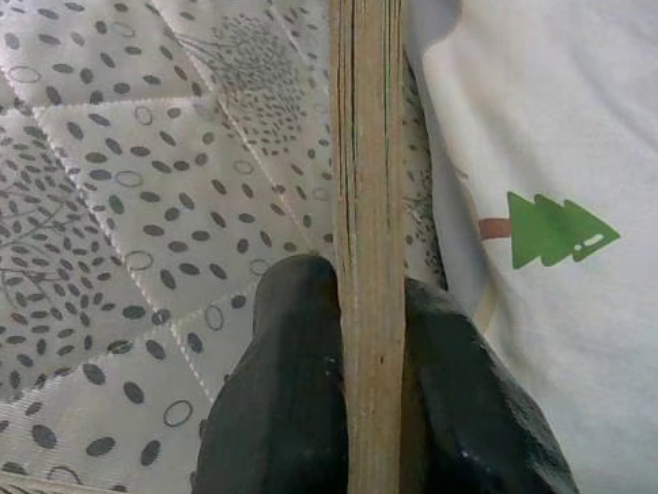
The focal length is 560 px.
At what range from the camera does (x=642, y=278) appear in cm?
22.7

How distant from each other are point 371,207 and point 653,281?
0.200m

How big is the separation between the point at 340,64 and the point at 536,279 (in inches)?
7.23

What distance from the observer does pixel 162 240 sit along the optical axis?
0.712 feet

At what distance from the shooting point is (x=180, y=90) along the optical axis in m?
0.266

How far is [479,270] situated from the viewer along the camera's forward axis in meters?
0.265

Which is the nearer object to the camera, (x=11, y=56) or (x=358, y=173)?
(x=358, y=173)

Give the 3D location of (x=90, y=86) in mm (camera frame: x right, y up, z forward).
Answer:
(-103, 69, 233)

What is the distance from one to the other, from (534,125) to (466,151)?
0.035 meters

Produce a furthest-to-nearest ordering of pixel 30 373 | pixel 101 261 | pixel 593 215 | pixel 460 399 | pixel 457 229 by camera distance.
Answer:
1. pixel 457 229
2. pixel 593 215
3. pixel 101 261
4. pixel 30 373
5. pixel 460 399

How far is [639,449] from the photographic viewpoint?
0.684 feet

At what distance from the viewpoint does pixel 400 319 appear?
2.77 inches

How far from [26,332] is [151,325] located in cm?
4.1

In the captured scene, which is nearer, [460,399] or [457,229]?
[460,399]

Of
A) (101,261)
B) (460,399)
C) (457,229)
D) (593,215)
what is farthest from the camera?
(457,229)

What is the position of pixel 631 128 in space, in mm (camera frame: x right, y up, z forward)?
(144, 56, 263)

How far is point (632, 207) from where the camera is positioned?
9.51 inches

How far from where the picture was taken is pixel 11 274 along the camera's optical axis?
0.177m

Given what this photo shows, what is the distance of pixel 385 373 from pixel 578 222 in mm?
203

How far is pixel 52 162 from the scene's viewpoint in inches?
8.08

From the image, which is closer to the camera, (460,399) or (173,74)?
(460,399)

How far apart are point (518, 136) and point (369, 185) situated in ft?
0.731

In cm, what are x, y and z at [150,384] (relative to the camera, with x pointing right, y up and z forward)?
(-6.2, -4.7, 18.7)
